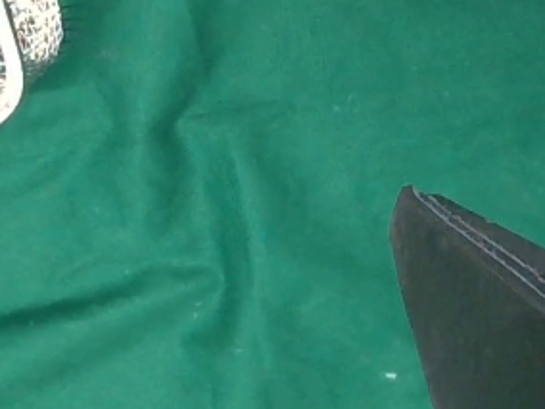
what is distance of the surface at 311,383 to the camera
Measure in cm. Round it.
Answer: 39 cm
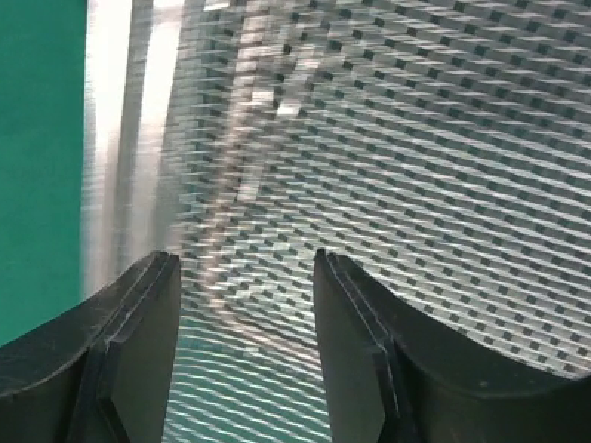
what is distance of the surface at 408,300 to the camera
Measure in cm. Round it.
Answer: 23 cm
